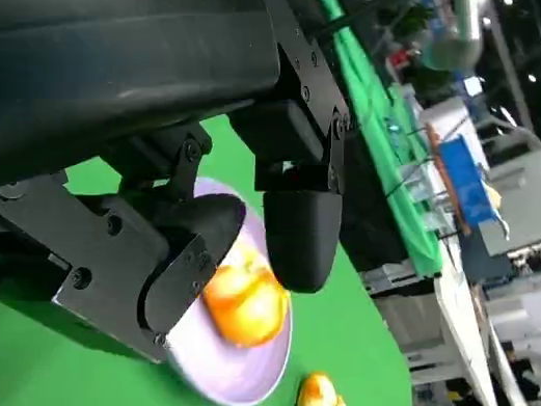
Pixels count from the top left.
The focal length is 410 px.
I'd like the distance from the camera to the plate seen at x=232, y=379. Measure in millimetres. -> 338 mm.
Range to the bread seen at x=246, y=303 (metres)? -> 0.336 m.
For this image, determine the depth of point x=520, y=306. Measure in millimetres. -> 4116 mm.
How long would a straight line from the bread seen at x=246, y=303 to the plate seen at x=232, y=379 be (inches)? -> 2.5 in.
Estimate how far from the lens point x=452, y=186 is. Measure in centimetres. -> 104.1 cm.
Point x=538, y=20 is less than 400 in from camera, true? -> Yes.
